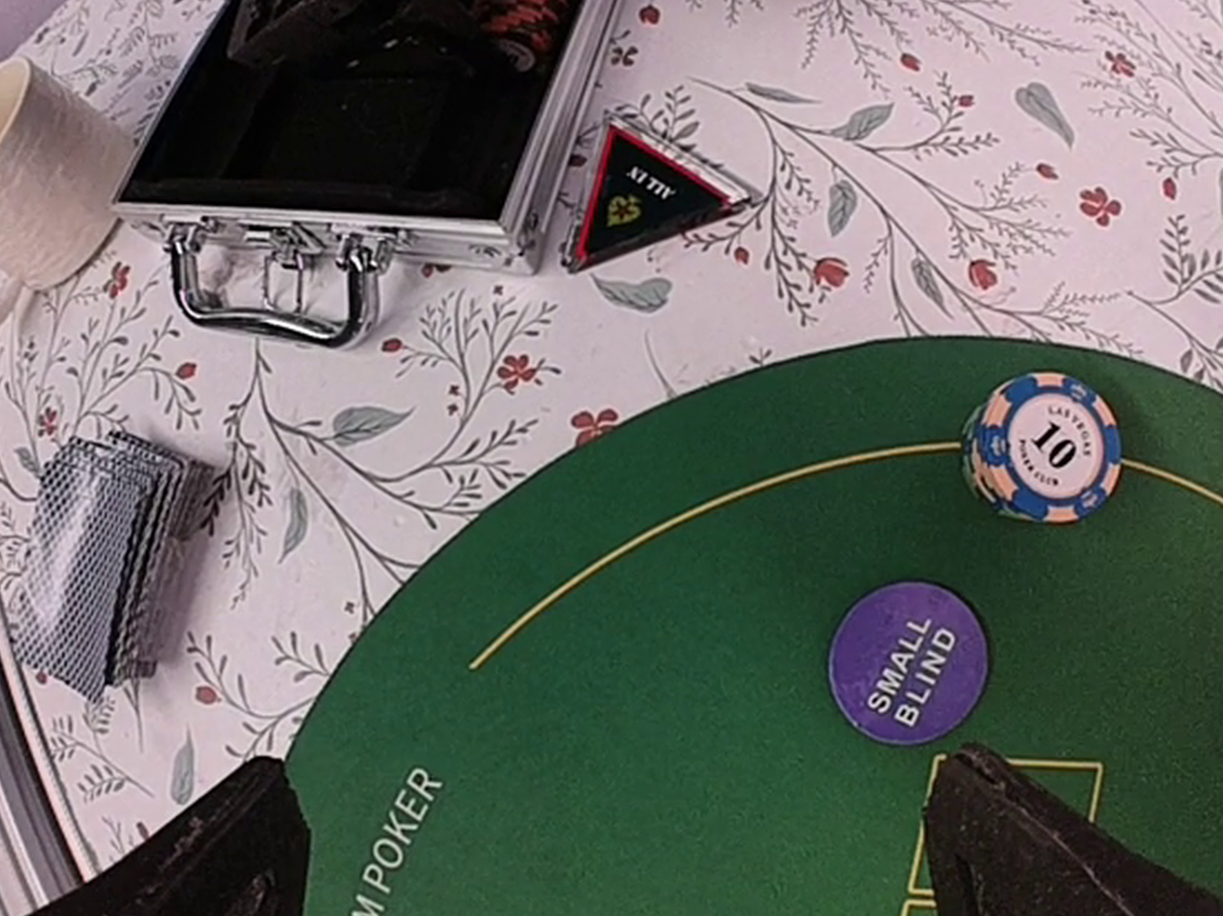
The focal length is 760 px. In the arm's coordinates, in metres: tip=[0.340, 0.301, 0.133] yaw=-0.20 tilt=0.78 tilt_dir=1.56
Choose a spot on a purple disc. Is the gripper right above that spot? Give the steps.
Purple disc: at (910, 648)
Where the gripper would land: (693, 727)
Error right in the picture ~ 0.063 m
Error up in the picture ~ 0.019 m
Picture right, in the arm's axes = (cos(yaw), sin(yaw)) = (cos(-0.20), sin(-0.20)) = (0.980, -0.199)
Picture up, in the arm's axes = (-sin(yaw), cos(yaw)) = (0.199, 0.980)
Move = error right * picture right + error up * picture up = 0.063 * (0.980, -0.199) + 0.019 * (0.199, 0.980) = (0.066, 0.006) m
Goal = tip + move = (0.340, 0.301) + (0.066, 0.006) = (0.406, 0.307) m
Distance to move = sqrt(0.066**2 + 0.006**2) = 0.066 m
Lined up (within 0.02 m)? 0.066 >= 0.02, so no
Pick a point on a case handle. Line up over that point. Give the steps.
Case handle: at (363, 263)
Where the gripper would land: (693, 727)
Error right in the picture ~ -0.103 m
Error up in the picture ~ 0.151 m
Picture right, in the arm's axes = (cos(yaw), sin(yaw)) = (cos(-0.20), sin(-0.20)) = (0.980, -0.199)
Picture up, in the arm's axes = (-sin(yaw), cos(yaw)) = (0.199, 0.980)
Move = error right * picture right + error up * picture up = -0.103 * (0.980, -0.199) + 0.151 * (0.199, 0.980) = (-0.071, 0.168) m
Goal = tip + move = (0.340, 0.301) + (-0.071, 0.168) = (0.269, 0.469) m
Distance to move = sqrt((-0.071)**2 + 0.168**2) = 0.182 m
Lined up already (within 0.02 m)? 0.182 >= 0.02, so no
